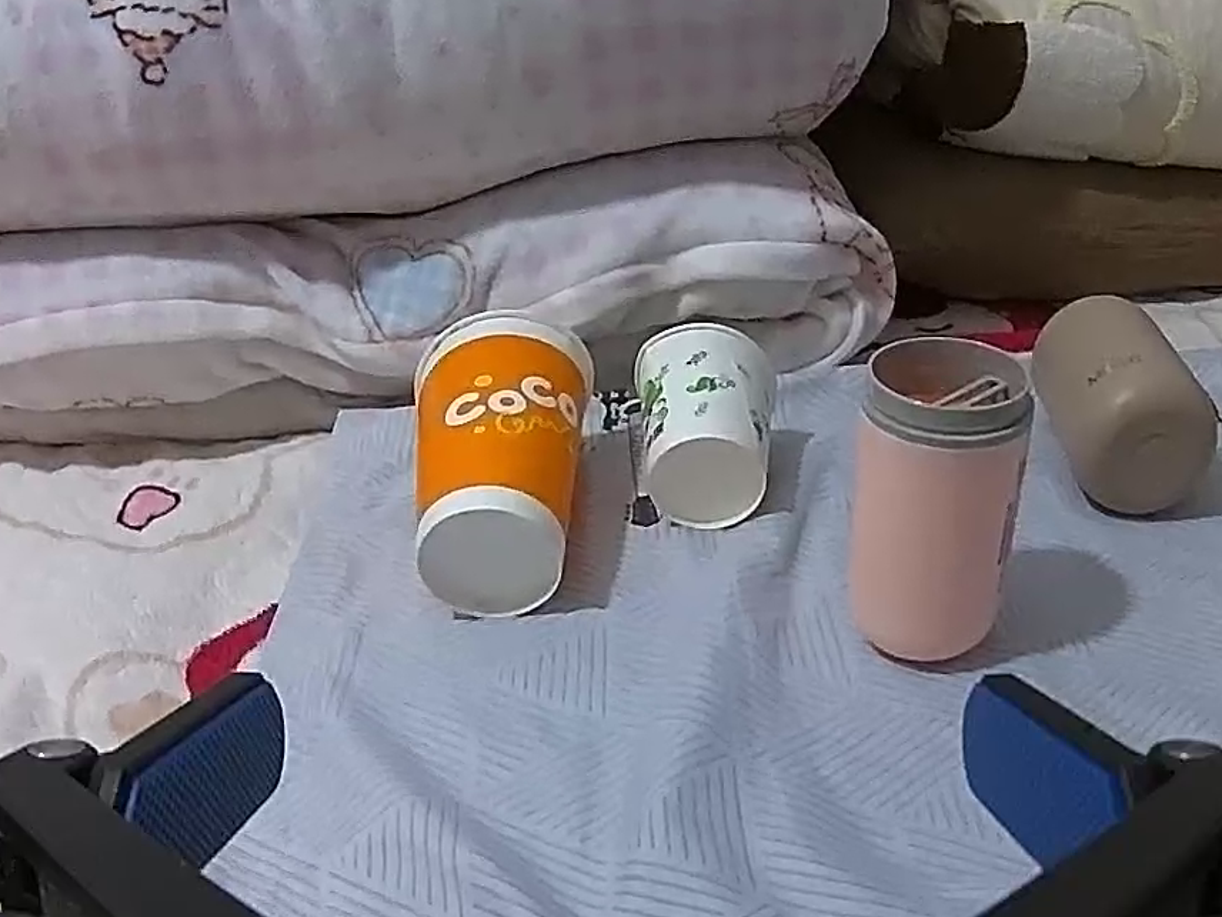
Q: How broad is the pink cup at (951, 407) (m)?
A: Around 0.058 m.
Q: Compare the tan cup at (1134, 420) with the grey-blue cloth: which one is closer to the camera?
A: The grey-blue cloth.
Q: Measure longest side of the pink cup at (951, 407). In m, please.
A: Around 0.121 m.
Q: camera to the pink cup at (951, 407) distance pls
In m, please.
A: Around 0.335 m.
